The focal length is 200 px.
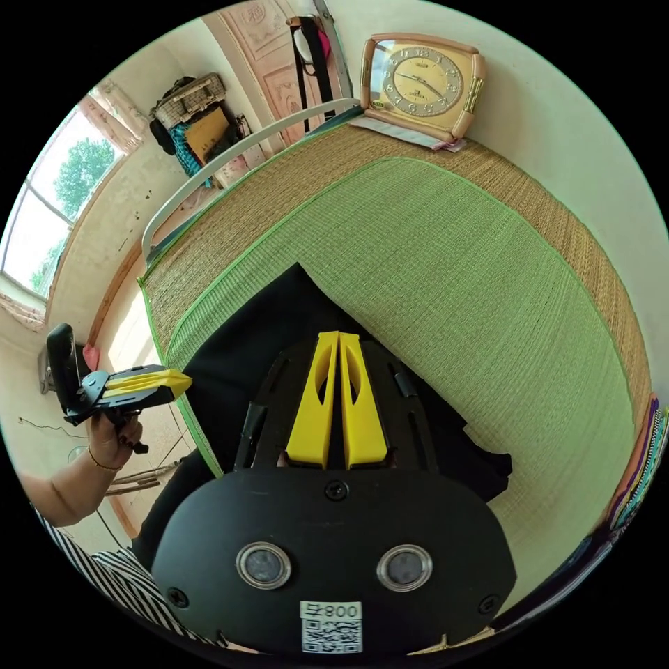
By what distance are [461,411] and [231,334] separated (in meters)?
0.34

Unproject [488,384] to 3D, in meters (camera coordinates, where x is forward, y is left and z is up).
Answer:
(0.224, -0.215, -0.062)

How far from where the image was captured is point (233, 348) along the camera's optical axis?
0.848 ft

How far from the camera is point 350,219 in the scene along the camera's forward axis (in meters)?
0.32

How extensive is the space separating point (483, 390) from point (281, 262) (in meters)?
0.38

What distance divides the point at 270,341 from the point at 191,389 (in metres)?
0.16

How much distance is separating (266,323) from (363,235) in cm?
21.9

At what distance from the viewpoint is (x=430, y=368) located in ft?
0.81

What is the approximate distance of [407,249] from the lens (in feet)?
0.95

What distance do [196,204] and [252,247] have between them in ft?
7.20

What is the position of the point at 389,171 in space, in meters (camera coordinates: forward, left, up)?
(0.340, -0.121, 0.383)

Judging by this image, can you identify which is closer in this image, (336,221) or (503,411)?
(503,411)

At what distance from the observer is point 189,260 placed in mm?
381

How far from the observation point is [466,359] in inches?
9.41

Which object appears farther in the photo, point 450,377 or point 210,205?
point 210,205

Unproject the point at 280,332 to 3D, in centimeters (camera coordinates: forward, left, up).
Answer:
(25.5, 7.5, 1.1)

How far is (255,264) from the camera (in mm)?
336

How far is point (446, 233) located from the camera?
284 millimetres

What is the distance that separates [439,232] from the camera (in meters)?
0.29

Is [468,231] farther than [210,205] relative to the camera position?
No

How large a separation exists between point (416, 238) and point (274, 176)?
1.381 ft
